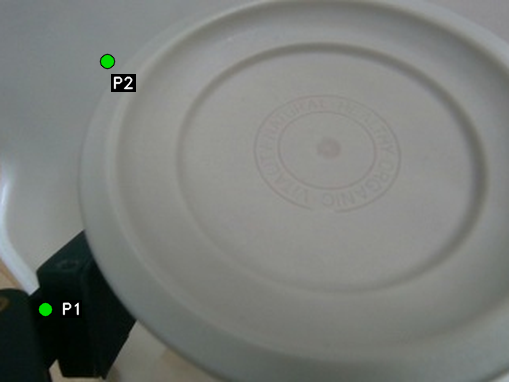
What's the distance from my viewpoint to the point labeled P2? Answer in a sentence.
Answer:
The distance between the camera and the point labeled P2 comes out to 10.8 cm.
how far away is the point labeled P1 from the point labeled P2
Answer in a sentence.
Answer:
Going straight from the point labeled P2 to the point labeled P1 covers 7.2 cm.
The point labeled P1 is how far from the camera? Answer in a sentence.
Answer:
Looking through the camera, the point labeled P1 is about 7.3 cm away.
